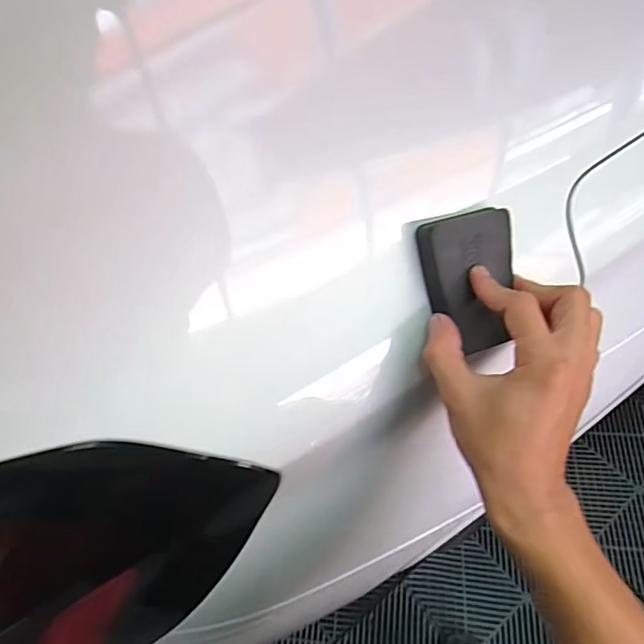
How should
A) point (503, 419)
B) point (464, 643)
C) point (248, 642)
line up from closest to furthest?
1. point (503, 419)
2. point (248, 642)
3. point (464, 643)

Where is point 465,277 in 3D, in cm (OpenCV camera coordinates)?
(8.8, -2.7, 32.2)

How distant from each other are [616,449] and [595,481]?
0.311ft

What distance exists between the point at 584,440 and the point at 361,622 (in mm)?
701

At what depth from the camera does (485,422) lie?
28.6 cm

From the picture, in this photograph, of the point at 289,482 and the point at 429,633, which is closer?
the point at 289,482

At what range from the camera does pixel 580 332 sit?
11.67 inches

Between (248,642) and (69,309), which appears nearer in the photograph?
(69,309)

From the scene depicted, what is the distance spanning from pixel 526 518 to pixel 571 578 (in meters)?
0.04

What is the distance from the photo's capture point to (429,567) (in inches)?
46.09

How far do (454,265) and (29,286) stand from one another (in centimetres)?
36.7

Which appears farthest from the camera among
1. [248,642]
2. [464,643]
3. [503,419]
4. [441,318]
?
[464,643]

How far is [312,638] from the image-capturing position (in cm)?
113.7

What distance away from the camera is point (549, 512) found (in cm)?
28.4

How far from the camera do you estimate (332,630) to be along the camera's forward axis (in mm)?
1139

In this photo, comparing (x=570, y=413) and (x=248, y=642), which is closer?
(x=570, y=413)

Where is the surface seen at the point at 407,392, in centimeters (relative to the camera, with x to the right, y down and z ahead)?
(5.6, 4.7, 34.9)

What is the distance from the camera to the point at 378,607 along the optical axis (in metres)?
1.15

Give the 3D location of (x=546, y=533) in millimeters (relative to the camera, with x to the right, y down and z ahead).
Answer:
(120, 113, 281)

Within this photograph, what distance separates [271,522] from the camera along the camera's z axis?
371 millimetres

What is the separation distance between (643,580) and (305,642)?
779 millimetres

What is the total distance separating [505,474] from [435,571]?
3.299 feet

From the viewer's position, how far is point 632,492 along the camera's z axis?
1.26m
